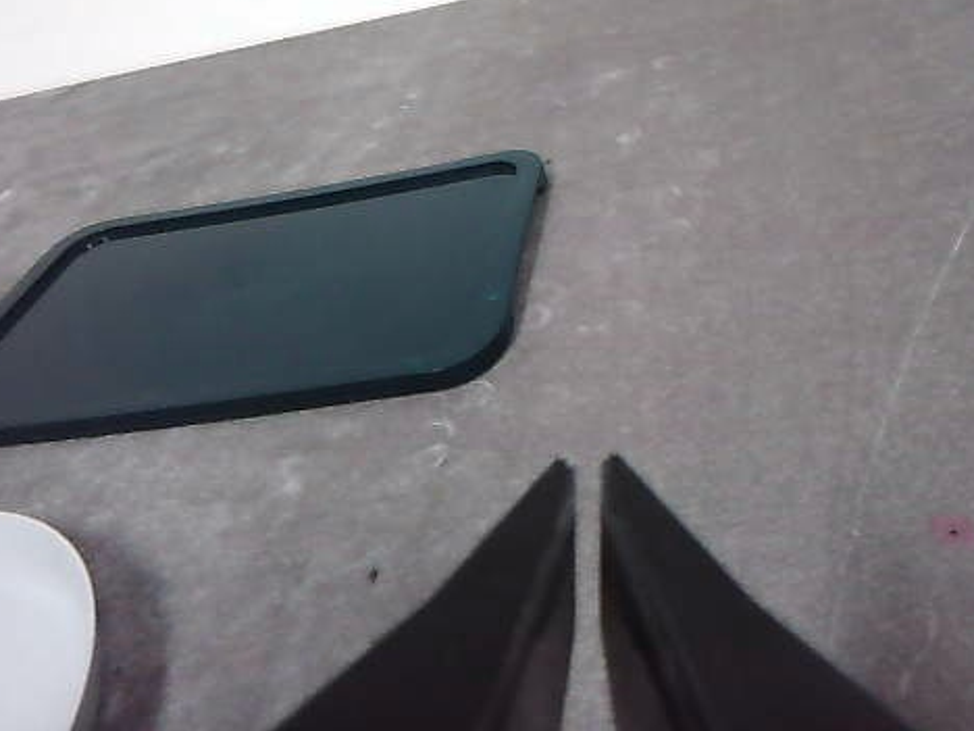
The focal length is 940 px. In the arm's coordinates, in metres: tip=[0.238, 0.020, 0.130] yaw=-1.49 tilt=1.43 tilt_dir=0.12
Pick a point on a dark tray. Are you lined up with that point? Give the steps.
Dark tray: pixel (365, 288)
Going straight down, the gripper lands: below the picture
Gap right in the picture ~ -0.121 m
Gap up in the picture ~ 0.243 m
Picture right, in the arm's axes = (cos(yaw), sin(yaw)) = (cos(-1.49), sin(-1.49)) = (0.081, -0.997)
Picture up, in the arm's axes = (-sin(yaw), cos(yaw)) = (0.997, 0.081)
Move = gap right * picture right + gap up * picture up = -0.121 * (0.081, -0.997) + 0.243 * (0.997, 0.081) = (0.232, 0.140) m
New position = tip + move = (0.238, 0.020) + (0.232, 0.140) = (0.470, 0.160) m
Length of the move = sqrt(0.232**2 + 0.140**2) = 0.271 m
Lined up (within 0.02 m)? 0.271 >= 0.02, so no
